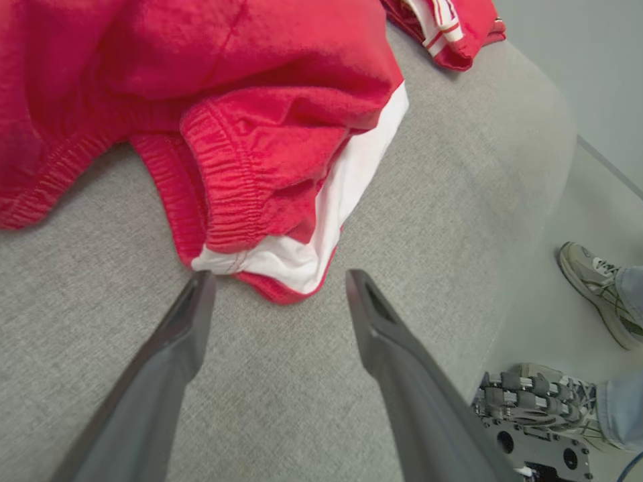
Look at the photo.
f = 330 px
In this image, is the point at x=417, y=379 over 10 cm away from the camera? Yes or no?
no
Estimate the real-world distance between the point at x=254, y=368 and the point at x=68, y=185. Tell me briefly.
~11.1 cm
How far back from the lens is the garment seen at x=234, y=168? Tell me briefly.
Approximately 11.7 cm.
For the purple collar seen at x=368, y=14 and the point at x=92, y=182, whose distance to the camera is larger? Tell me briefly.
There isn't a purple collar in this view.
